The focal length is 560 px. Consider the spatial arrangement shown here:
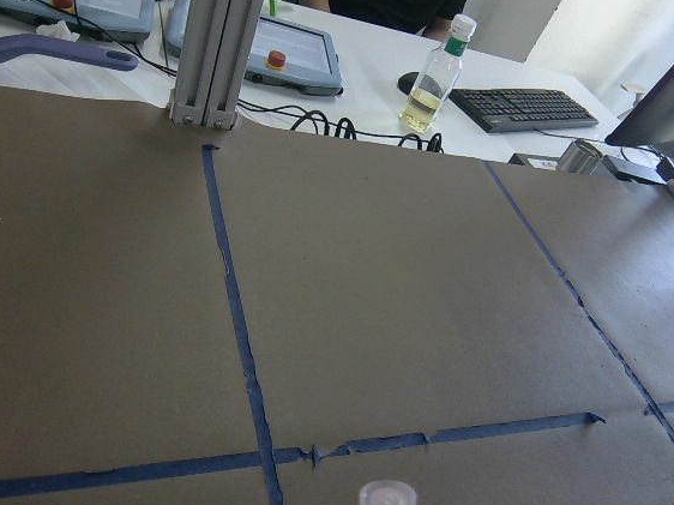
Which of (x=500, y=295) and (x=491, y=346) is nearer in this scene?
(x=491, y=346)

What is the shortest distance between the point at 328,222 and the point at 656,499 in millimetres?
380

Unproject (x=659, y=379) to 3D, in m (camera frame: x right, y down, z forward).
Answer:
(0.336, 0.133, 0.572)

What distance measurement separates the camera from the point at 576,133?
129.2cm

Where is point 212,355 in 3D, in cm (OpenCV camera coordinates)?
(-9.1, 7.6, 41.1)

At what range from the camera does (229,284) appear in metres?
0.47

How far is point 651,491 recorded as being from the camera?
45.9cm

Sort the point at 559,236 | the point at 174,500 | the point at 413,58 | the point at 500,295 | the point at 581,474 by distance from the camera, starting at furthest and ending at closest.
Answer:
the point at 413,58, the point at 559,236, the point at 500,295, the point at 581,474, the point at 174,500

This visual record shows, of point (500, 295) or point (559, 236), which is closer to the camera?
point (500, 295)

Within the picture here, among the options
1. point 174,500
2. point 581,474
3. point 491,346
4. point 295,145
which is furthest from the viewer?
point 295,145

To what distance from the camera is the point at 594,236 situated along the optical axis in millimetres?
747

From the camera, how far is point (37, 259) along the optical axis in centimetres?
41.9

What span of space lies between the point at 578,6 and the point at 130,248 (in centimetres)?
218.9

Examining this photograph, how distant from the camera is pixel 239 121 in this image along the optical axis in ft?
2.08

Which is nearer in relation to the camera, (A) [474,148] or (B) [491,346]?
(B) [491,346]

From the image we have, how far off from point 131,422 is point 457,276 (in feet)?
1.15

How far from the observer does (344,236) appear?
0.56 meters

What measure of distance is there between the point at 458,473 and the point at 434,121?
785 mm

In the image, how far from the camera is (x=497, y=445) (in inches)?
17.33

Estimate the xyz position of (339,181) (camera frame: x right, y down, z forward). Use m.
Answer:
(0.003, -0.080, 0.631)

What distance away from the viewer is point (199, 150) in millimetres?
581

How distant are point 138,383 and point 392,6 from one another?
4.580 ft

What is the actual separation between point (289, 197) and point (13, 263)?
258 mm
